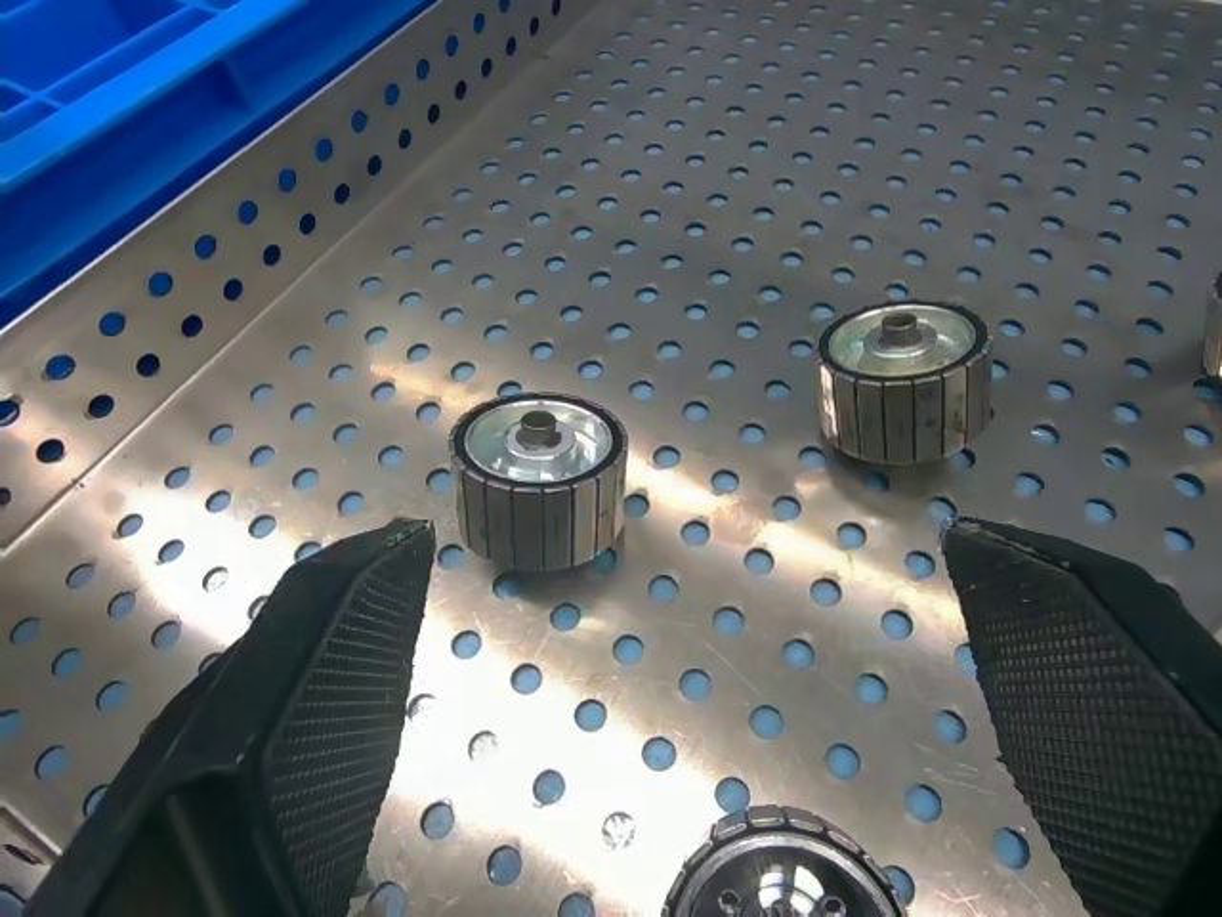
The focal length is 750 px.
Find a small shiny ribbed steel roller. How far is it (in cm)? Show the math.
Pixel: (541, 459)
Edges: (539, 394), (539, 570)
Apparent size = 570 − 394 = 176 px
True size ≈ 4.1 cm
Depth = focal length × true size / apparent size = 750 × 4.1 / 176 = 17.5 cm
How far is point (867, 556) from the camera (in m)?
0.176
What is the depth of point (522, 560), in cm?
16.6
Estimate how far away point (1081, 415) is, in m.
0.192
